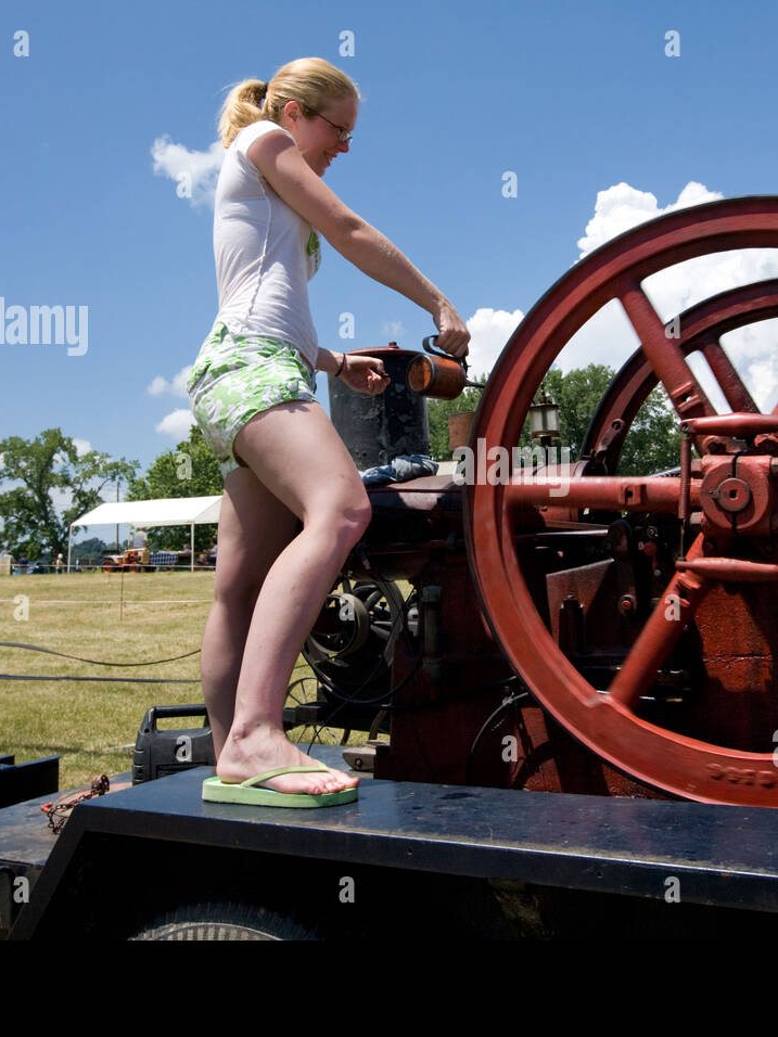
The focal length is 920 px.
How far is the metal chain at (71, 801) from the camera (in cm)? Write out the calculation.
Opposite edges: (47, 820), (110, 786)
Actual size ≈ 21.0 cm
Size in the image = √((110 − 47)² + (820 − 786)²) = 72 px
Depth = focal length × actual size / size in the image = 920 × 21.0 / 72 = 268.3 cm
